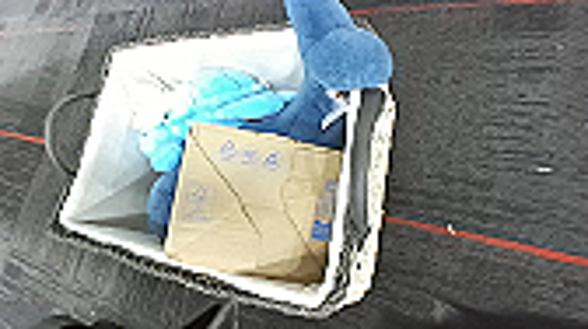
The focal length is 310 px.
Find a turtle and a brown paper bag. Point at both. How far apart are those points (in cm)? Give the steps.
Turtle: at (201, 110), depth ≈ 37.8 cm
Brown paper bag: at (250, 201), depth ≈ 29.1 cm
Difference across the image ≈ 12.5 cm
Depth difference = 37.8 − 29.1 = 8.7 cm
Distance = √(difference across the image² + depth difference²) = √(12.5² + 8.7²) = 15.2 cm
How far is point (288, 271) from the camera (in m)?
0.294
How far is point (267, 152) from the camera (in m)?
0.295
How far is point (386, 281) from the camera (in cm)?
38.9
